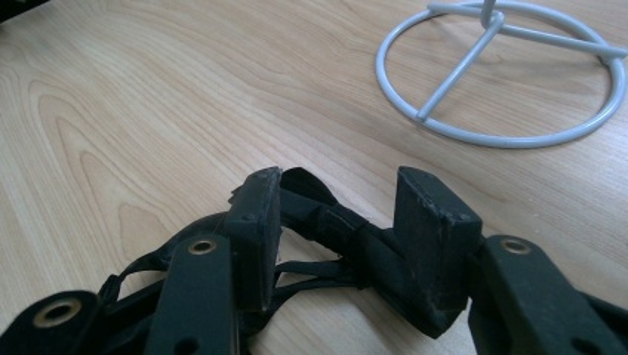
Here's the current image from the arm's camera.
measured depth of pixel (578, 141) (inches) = 6.2
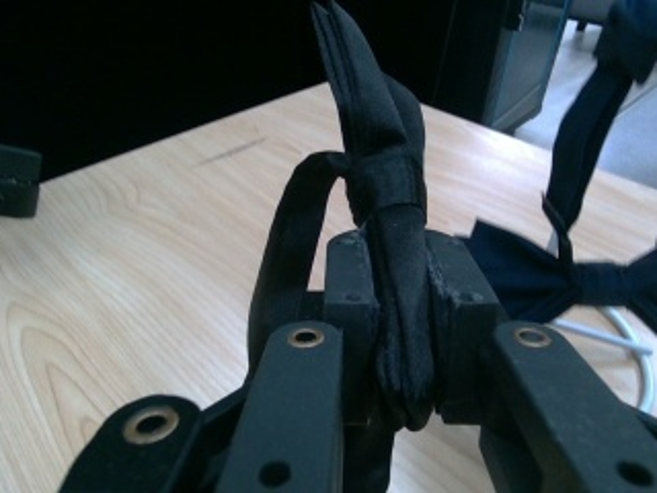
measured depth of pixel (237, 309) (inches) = 11.8
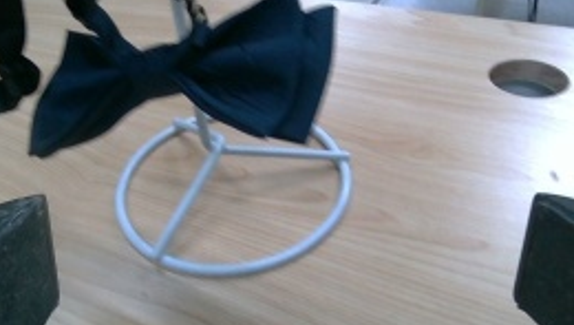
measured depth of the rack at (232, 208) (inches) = 10.4
